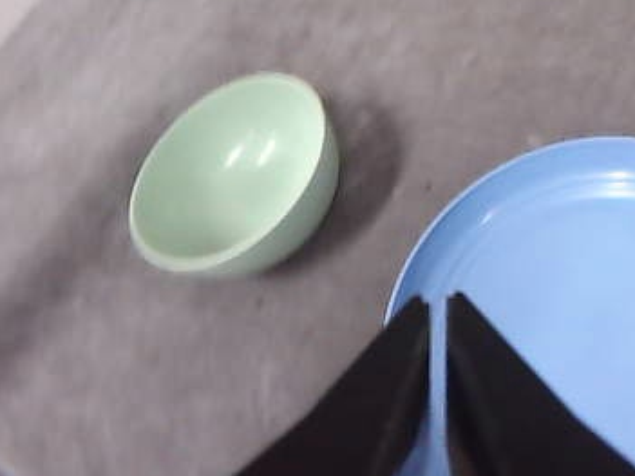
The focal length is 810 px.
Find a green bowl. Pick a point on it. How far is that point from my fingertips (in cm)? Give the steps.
Where the fingertips would meet: at (440, 322), depth ≈ 12.3 cm
Green bowl: at (236, 181), depth ≈ 54.9 cm
Ahead = object depth - fingertip depth = 54.9 - 12.3 = 42.6 cm
Right of the fingertips ≈ -13.4 cm
Down from the fingertips ≈ 0.8 cm
Straight-line distance = sqrt(ahead^2 + right^2 + down^2) = sqrt(42.6^2 + (-13.4)^2 + 0.8^2) = 44.7 cm
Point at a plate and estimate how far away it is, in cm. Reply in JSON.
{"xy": [630, 265], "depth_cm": 39.5}
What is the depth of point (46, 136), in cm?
67.6
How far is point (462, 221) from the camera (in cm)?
42.9
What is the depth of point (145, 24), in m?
0.716
